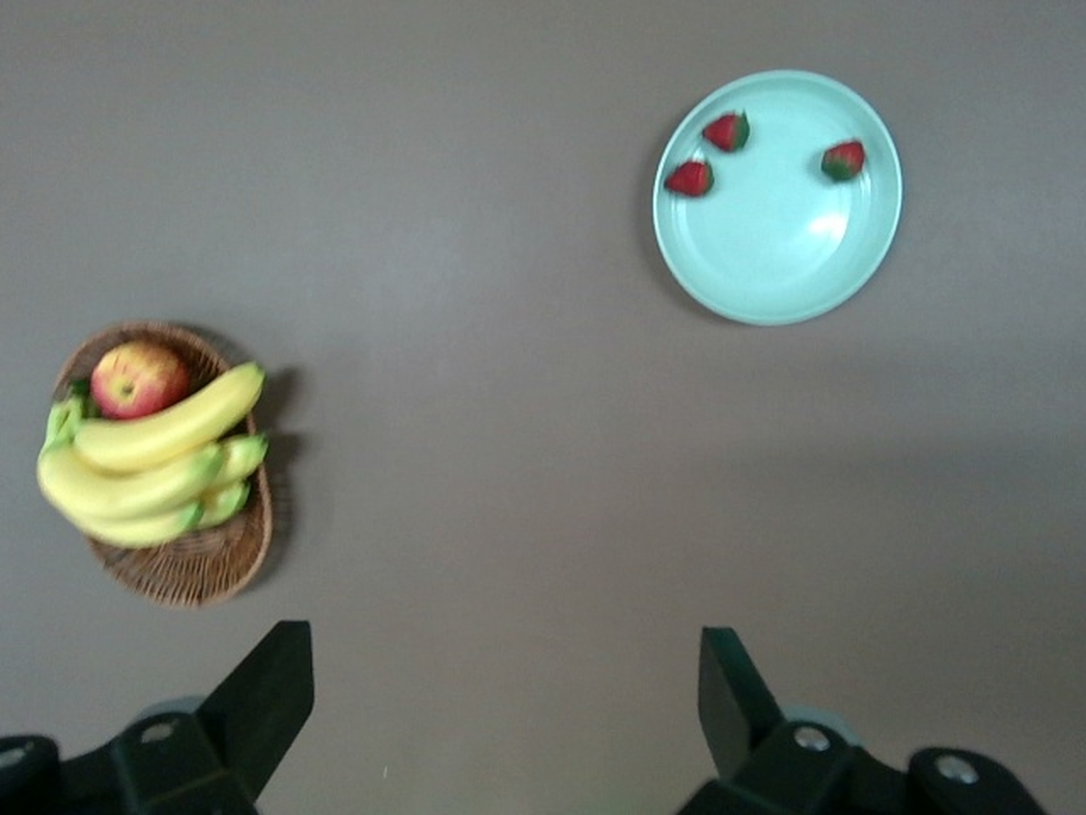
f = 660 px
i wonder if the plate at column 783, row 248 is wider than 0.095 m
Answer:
Yes
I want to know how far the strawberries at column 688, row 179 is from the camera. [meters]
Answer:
Looks like 0.537 m.
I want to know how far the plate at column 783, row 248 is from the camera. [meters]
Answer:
It's roughly 0.560 m from the lens.
